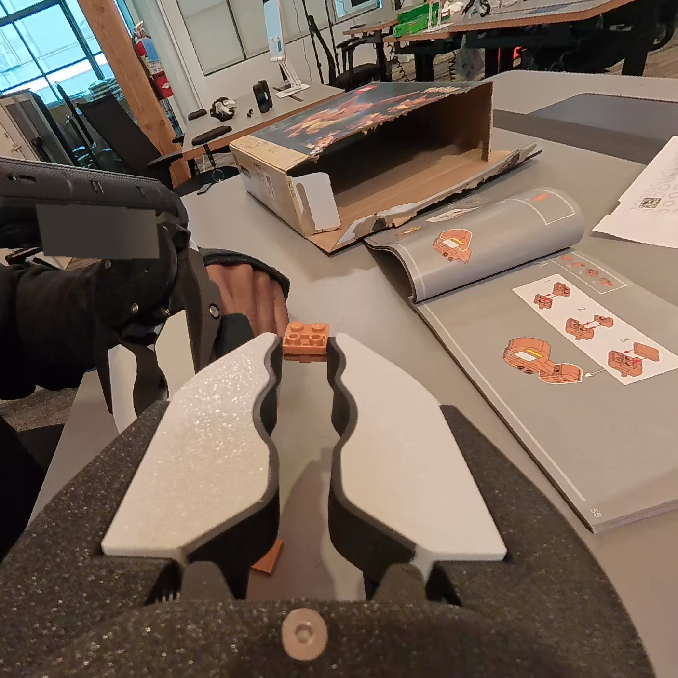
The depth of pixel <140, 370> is 21.0 centimeters.
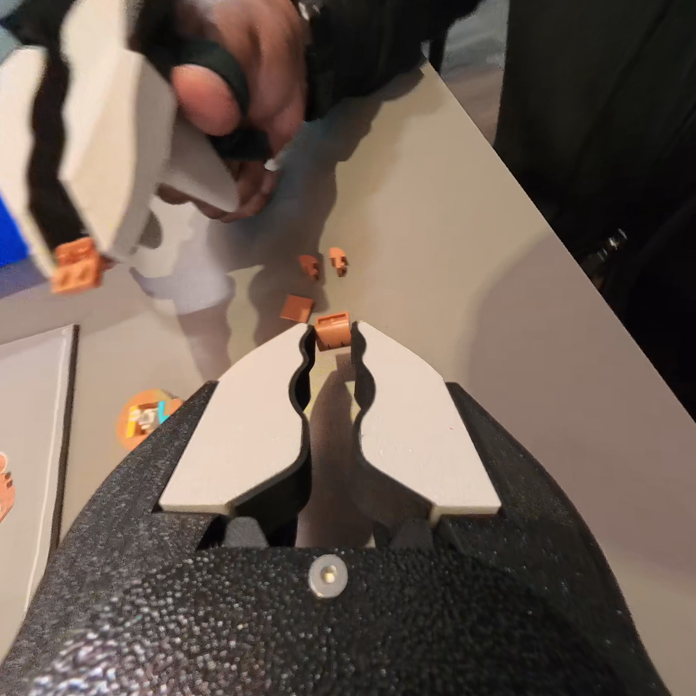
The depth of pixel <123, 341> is 19.6 centimeters.
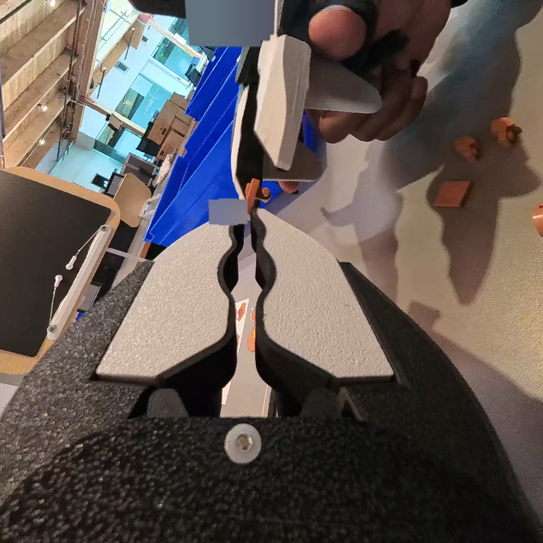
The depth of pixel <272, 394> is 23.8 centimeters.
